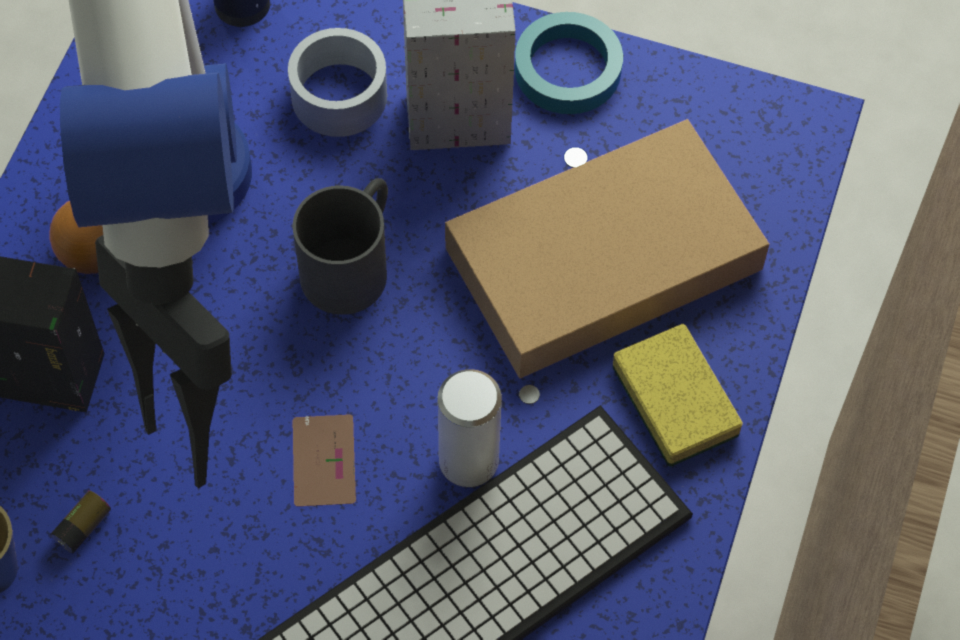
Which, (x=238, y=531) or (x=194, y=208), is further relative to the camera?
(x=238, y=531)

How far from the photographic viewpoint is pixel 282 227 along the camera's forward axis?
6.310 feet

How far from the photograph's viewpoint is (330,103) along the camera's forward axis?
193.1 cm

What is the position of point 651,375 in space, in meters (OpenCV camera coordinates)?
(0.153, 0.049, 1.825)

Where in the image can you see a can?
(469, 427)

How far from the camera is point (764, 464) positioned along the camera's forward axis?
264.6cm

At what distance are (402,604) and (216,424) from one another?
0.801 feet

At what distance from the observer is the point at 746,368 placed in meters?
1.859

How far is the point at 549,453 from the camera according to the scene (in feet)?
5.902

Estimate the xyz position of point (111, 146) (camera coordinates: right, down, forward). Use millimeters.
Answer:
(-228, -107, 1266)

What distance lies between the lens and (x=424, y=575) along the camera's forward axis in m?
1.745

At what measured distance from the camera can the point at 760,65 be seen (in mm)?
2938

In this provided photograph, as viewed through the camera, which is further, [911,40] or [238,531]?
[911,40]

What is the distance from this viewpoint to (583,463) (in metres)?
1.795

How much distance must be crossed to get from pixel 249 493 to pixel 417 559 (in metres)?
0.164

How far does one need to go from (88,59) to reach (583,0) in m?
1.758

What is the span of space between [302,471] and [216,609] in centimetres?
14.5

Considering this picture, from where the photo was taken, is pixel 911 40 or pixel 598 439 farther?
pixel 911 40
